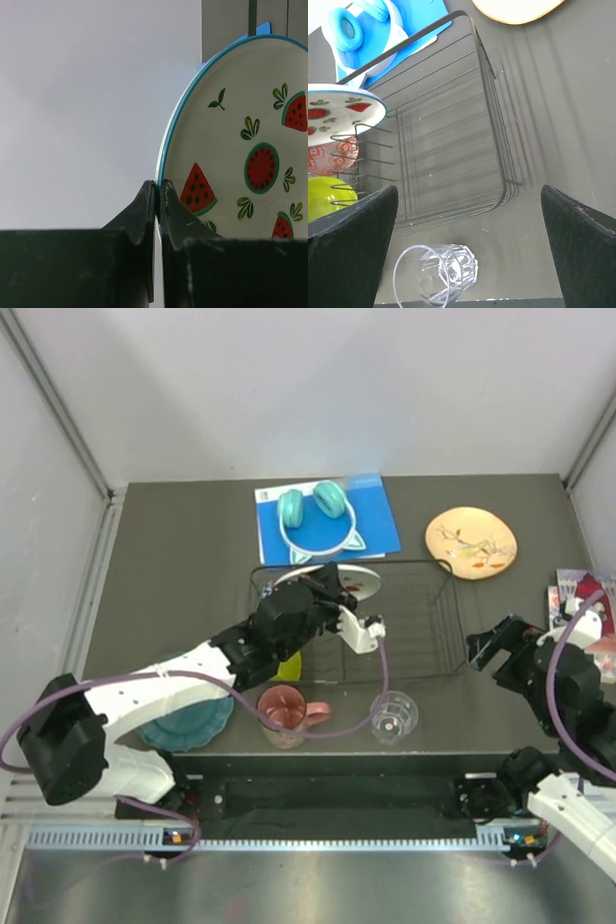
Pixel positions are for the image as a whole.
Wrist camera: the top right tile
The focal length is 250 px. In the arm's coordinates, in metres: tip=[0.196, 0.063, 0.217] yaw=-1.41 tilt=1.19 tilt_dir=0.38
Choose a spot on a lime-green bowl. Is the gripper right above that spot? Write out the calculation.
Lime-green bowl: at (312, 202)
Spot straight below the gripper: (546, 208)
Gap right in the picture: about -0.370 m
Gap up in the picture: about 0.011 m
Picture right, in the arm's axes = (cos(yaw), sin(yaw)) = (cos(-1.41), sin(-1.41)) = (0.160, -0.987)
Picture up, in the arm's axes = (-sin(yaw), cos(yaw)) = (0.987, 0.160)
Move = gap right * picture right + gap up * picture up = -0.370 * (0.160, -0.987) + 0.011 * (0.987, 0.160) = (-0.048, 0.367) m
Goal = tip + move = (0.196, 0.063) + (-0.048, 0.367) = (0.148, 0.430) m
Distance to move = sqrt((-0.048)^2 + 0.367^2) = 0.370 m
Lined up (within 0.02 m)? 0.370 >= 0.02, so no
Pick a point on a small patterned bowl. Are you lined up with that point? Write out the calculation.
Small patterned bowl: at (318, 160)
Spot straight below the gripper: (546, 208)
Gap right in the picture: about -0.388 m
Gap up in the picture: about 0.088 m
Picture right, in the arm's axes = (cos(yaw), sin(yaw)) = (cos(-1.41), sin(-1.41)) = (0.160, -0.987)
Picture up, in the arm's axes = (-sin(yaw), cos(yaw)) = (0.987, 0.160)
Move = gap right * picture right + gap up * picture up = -0.388 * (0.160, -0.987) + 0.088 * (0.987, 0.160) = (0.025, 0.397) m
Goal = tip + move = (0.196, 0.063) + (0.025, 0.397) = (0.221, 0.460) m
Distance to move = sqrt(0.025^2 + 0.397^2) = 0.398 m
Lined up (within 0.02 m)? 0.398 >= 0.02, so no
